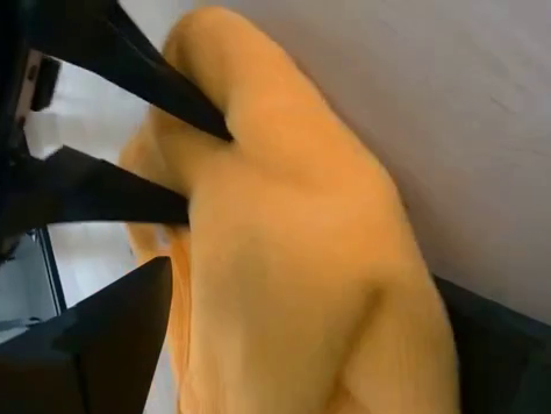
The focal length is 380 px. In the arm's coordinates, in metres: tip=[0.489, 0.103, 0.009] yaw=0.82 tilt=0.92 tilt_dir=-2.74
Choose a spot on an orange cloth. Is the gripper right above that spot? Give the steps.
Orange cloth: at (307, 256)
Going straight down, the gripper lands at: (287, 273)
Gap right in the picture: about 0.018 m
Gap up in the picture: about 0.009 m
Picture right, in the arm's axes = (cos(yaw), sin(yaw)) = (cos(0.82), sin(0.82)) = (0.682, 0.731)
Picture up, in the arm's axes = (-sin(yaw), cos(yaw)) = (-0.731, 0.682)
Move = gap right * picture right + gap up * picture up = 0.018 * (0.682, 0.731) + 0.009 * (-0.731, 0.682) = (0.006, 0.019) m
Target = tip + move = (0.489, 0.103) + (0.006, 0.019) = (0.495, 0.122) m
Length of the move = sqrt(0.006^2 + 0.019^2) = 0.01992 m
Lined up (within 0.02 m)? 0.01992 < 0.02, so yes
